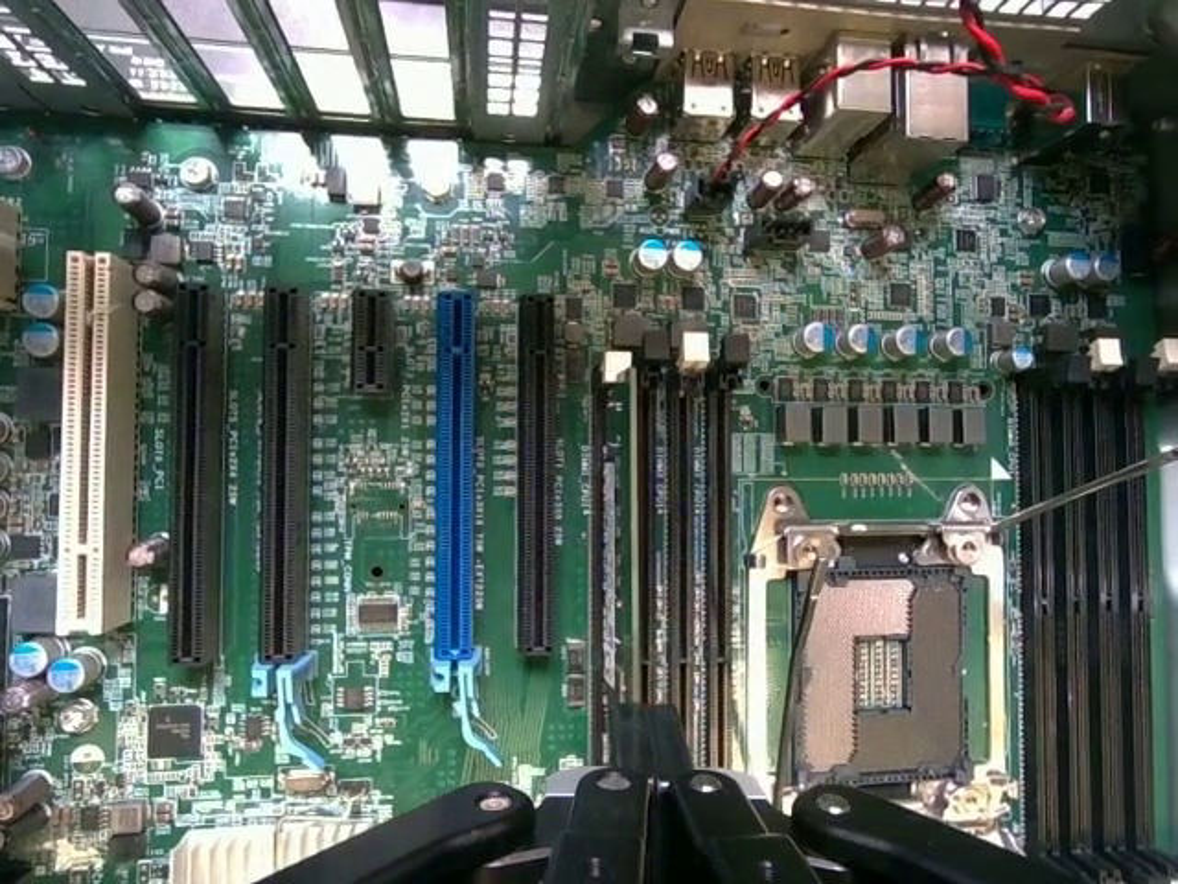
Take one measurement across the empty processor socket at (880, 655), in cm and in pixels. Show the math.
Actual span ≈ 5.8 cm
Edges: (880, 571), (880, 783)
Span in pixels = 783 - 571 = 212 px
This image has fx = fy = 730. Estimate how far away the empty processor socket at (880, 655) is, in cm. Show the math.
Distance = focal length * actual span / span in pixels = 730 * 5.8 / 212 = 20.0 cm
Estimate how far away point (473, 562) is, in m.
0.185
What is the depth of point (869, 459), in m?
0.201
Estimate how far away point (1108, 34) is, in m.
0.175
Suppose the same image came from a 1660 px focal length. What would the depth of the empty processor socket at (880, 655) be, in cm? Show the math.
Distance = focal length * actual span / span in pixels = 1660 * 5.8 / 212 = 45.4 cm
